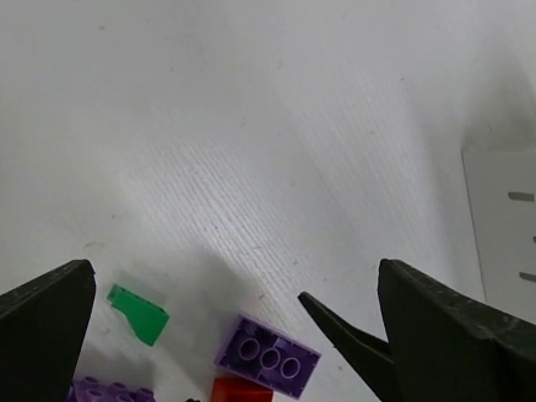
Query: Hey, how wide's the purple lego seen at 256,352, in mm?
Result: 32 millimetres
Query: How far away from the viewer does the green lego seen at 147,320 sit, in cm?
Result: 25.5 centimetres
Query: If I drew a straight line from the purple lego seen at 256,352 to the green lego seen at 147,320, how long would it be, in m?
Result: 0.067 metres
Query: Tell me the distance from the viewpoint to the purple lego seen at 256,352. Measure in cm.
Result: 27.9 centimetres
